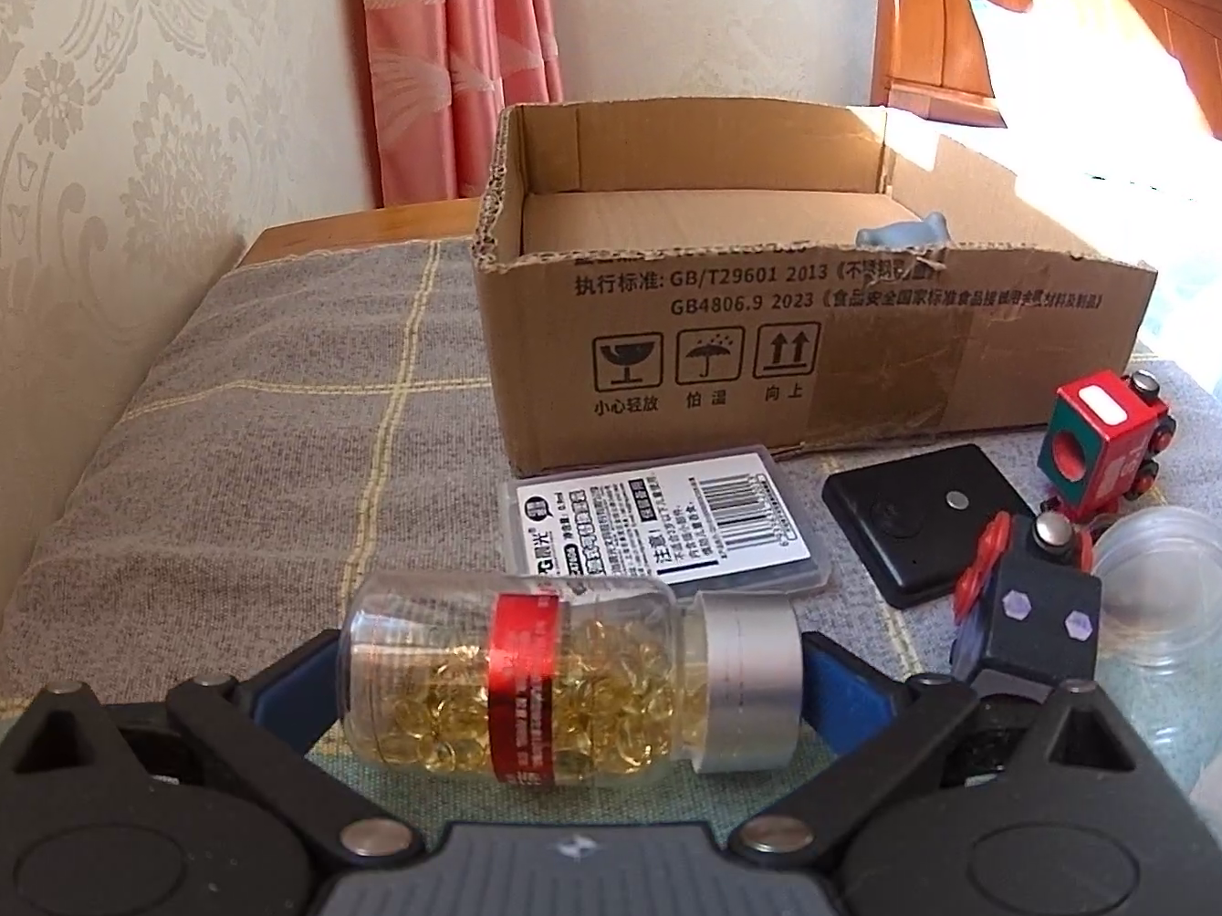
* **estimated width of the pill bottle @ (x=530, y=681):** 4 cm
* **sensor-to-cardboard box distance:** 18 cm
* **range the pill bottle @ (x=530, y=681) to the cardboard box @ (x=657, y=301):** 11 cm
